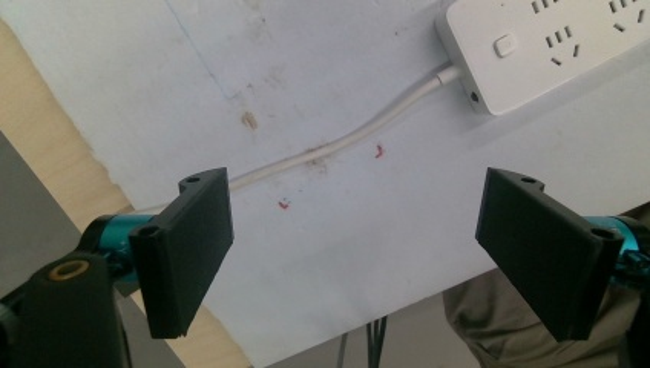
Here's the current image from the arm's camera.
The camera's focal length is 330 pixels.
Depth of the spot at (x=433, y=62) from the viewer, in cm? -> 26.0 cm
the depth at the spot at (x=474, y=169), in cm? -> 27.9 cm
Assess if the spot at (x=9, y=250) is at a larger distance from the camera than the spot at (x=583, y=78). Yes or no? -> yes
